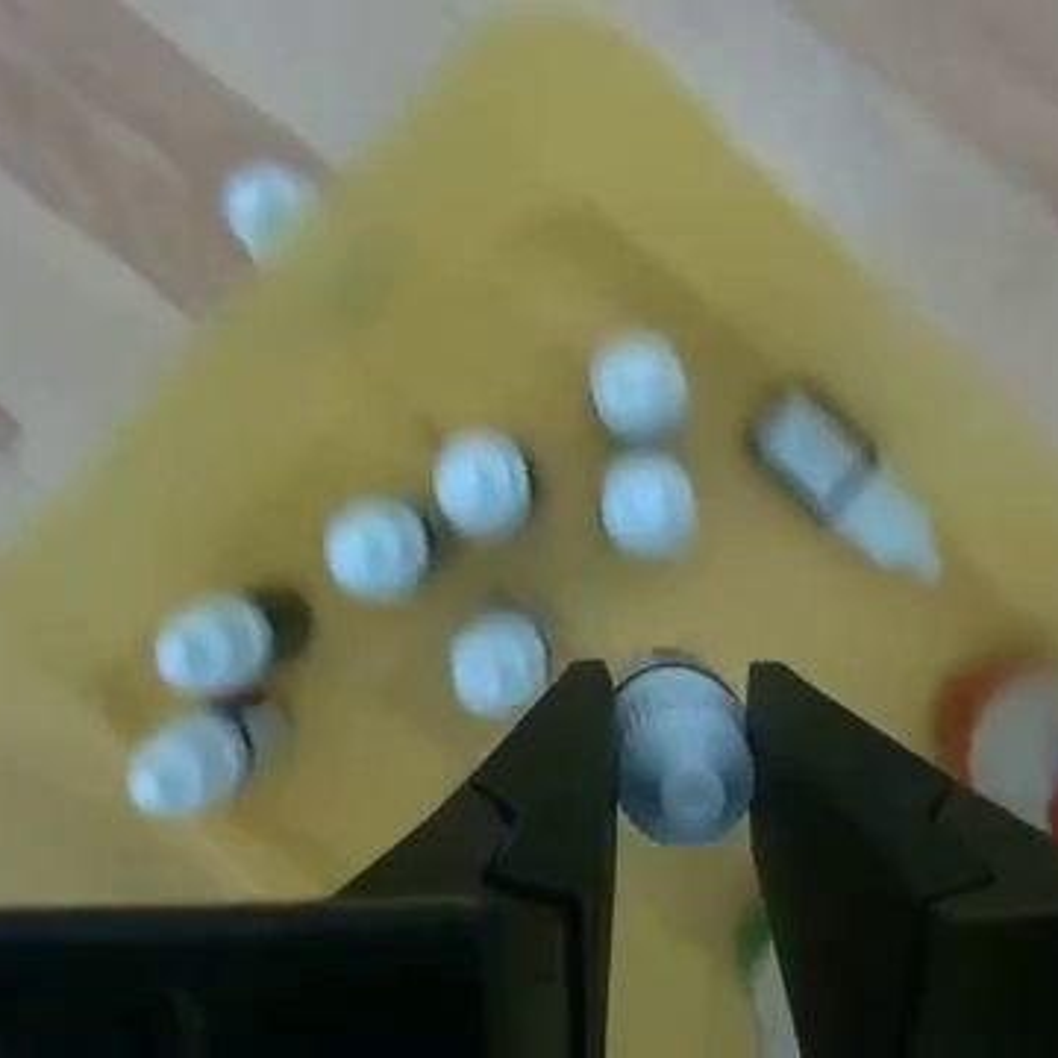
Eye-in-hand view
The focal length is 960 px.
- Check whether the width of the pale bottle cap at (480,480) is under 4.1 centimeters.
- Yep
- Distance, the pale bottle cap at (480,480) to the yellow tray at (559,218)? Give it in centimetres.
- approx 7.2 centimeters
